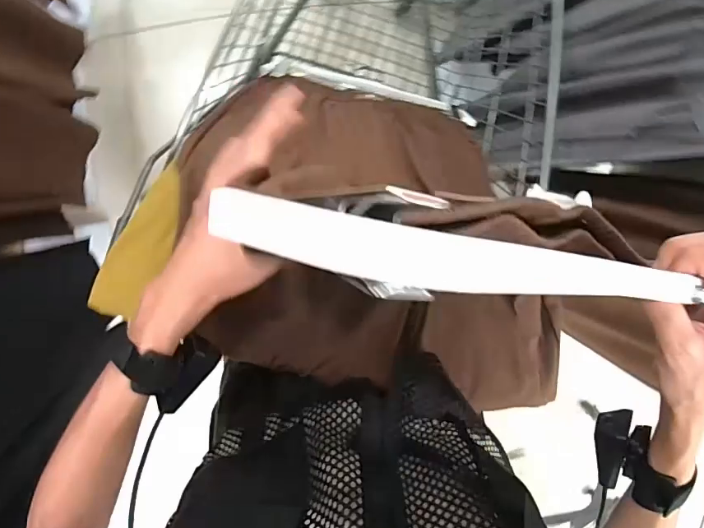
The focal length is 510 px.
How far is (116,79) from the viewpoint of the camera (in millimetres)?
1249

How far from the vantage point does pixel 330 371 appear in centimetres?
48.0

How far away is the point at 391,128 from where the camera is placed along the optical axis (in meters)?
0.714

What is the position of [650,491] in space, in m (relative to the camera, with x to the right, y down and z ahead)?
(0.225, 0.173, 0.305)

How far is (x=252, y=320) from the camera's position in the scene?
0.461 m

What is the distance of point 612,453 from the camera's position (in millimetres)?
345

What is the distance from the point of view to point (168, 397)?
37.4 cm

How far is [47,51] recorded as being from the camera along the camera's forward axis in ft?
2.381

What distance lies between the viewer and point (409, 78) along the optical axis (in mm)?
924

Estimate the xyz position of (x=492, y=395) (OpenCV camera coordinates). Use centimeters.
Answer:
(15.6, 14.7, 53.5)

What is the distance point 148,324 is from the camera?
1.081 feet
